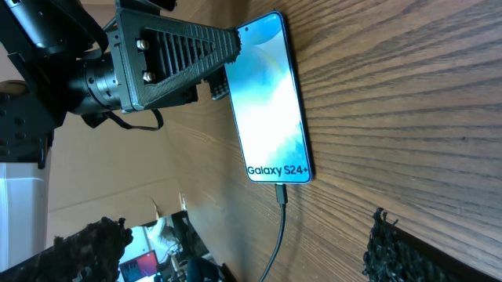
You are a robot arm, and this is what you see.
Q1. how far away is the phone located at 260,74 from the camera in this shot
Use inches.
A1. 9.7 in

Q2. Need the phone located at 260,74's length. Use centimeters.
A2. 16.0 cm

